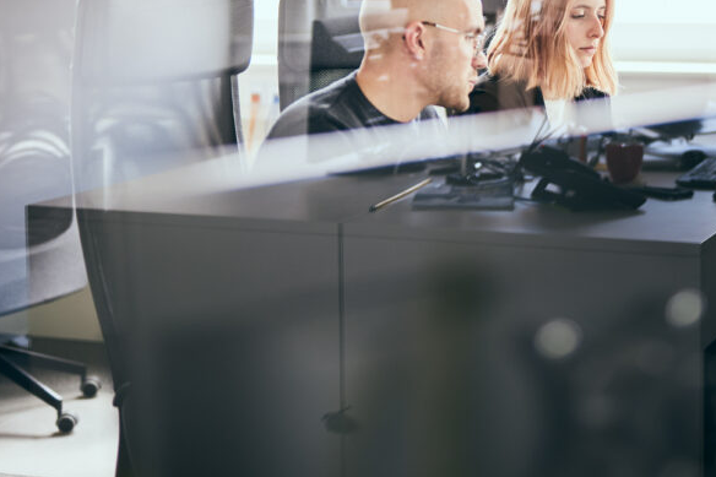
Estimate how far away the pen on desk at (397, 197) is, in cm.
184.5
